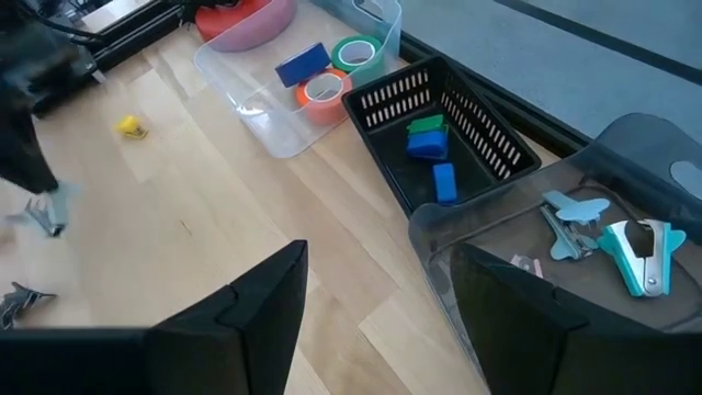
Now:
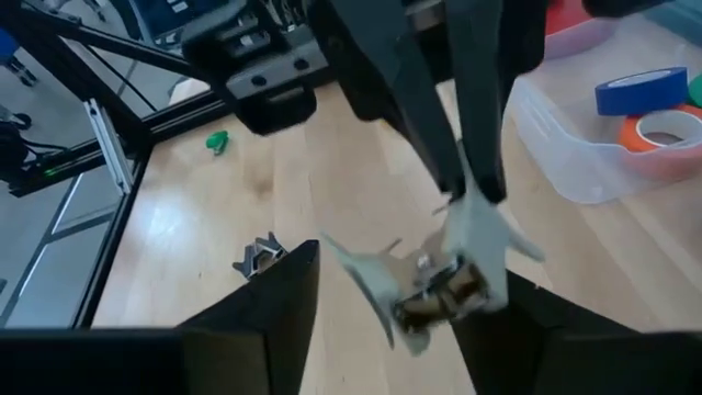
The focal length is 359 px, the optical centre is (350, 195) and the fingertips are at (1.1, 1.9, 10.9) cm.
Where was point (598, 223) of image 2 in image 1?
[300, 169]
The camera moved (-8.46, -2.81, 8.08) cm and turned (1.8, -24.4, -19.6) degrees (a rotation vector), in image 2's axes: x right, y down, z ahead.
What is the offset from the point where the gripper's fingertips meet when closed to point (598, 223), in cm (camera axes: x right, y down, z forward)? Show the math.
Match in image 1: (300, 169)
Lens distortion: small
With the camera's turn undone = (300, 169) rotated by (-1.8, 24.4, 19.6) degrees = (463, 191)
Shift in x = 463 - 598 = -135 px
Pixels from centre = 463 - 350 = 113 px
Depth = (focal length · move right - pixels from centre · move ahead) / shift = (359 · (-8.46) - 113 · 8.08) / (-135) = (-3037.14 - 913.04) / (-135) = -3950.18 / (-135) = 29.3 cm
Right of the camera ≈ 20.5 cm
Down from the camera ≈ 2.3 cm
From the fingertips = (right, down, depth) - fingertips = (20.5, 2.3, 29.3) - (1.1, 1.9, 10.9) = (19.4, 0.4, 18.4) cm
Would closing now pinch that exact spot? no
